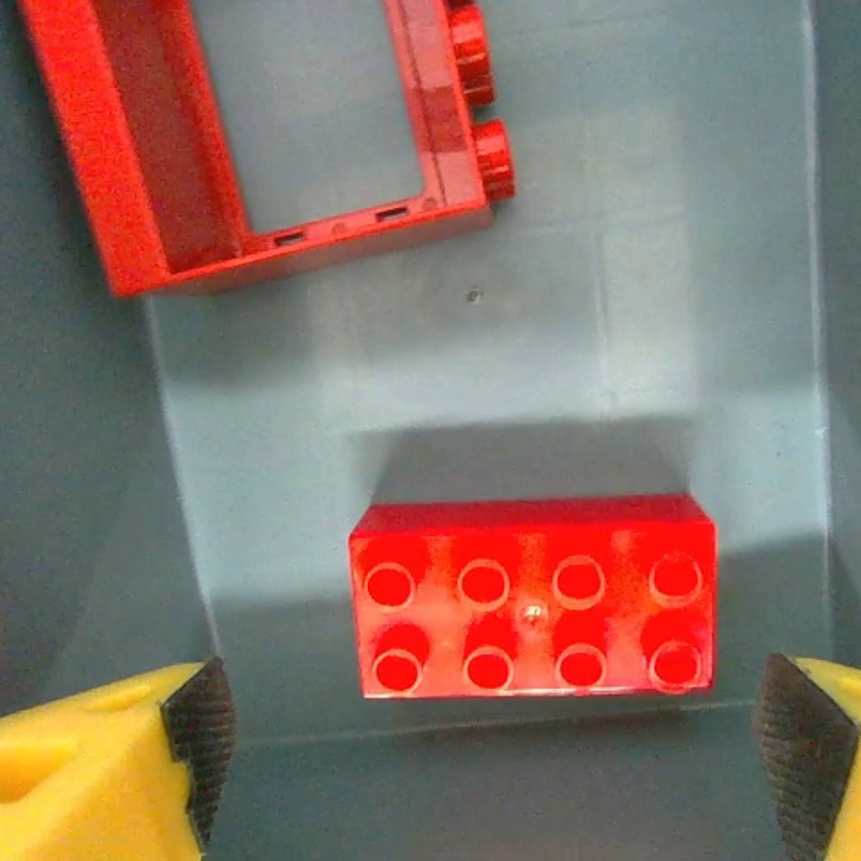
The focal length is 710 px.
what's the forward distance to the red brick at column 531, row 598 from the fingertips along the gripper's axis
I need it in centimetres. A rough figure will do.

3 cm

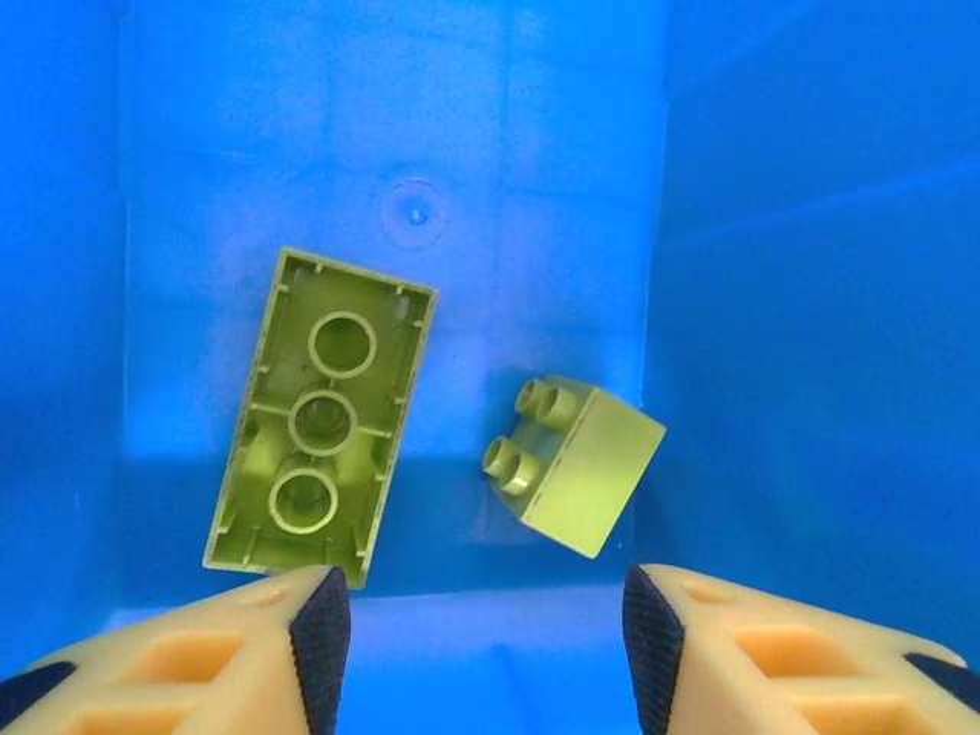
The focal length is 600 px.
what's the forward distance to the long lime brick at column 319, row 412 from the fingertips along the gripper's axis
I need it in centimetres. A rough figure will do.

4 cm

